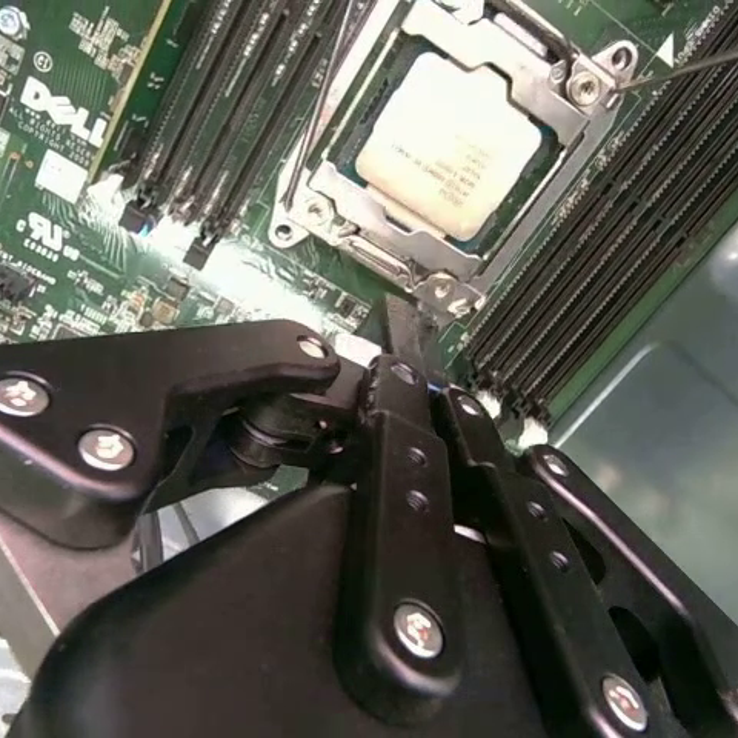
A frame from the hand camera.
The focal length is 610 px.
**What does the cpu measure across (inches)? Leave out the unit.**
1.7

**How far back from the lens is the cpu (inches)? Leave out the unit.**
6.9

